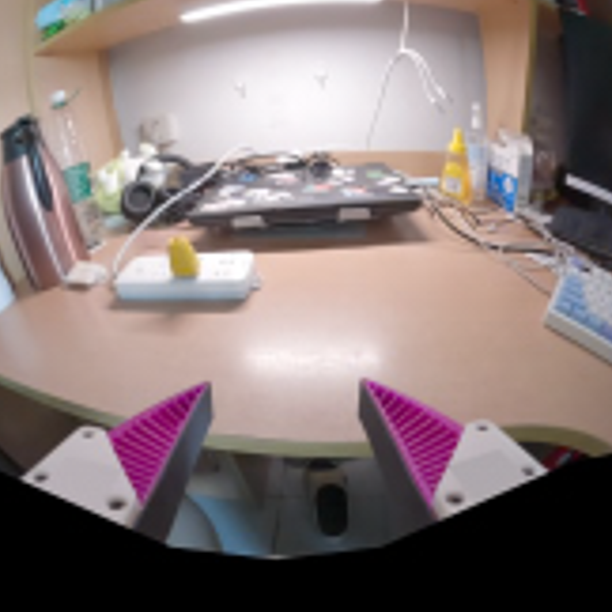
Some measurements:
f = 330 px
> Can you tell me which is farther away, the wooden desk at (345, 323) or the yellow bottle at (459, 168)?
The yellow bottle
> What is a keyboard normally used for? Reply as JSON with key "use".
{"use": "typing"}
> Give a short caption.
Gripper facing a cluttered desk
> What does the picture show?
A two-fingered gripper with magenta ribbed inserts faces a wooden desk holding a power strip, a sticker-covered laptop, bottles and a keyboard.
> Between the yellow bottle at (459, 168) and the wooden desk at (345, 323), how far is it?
0.423 m
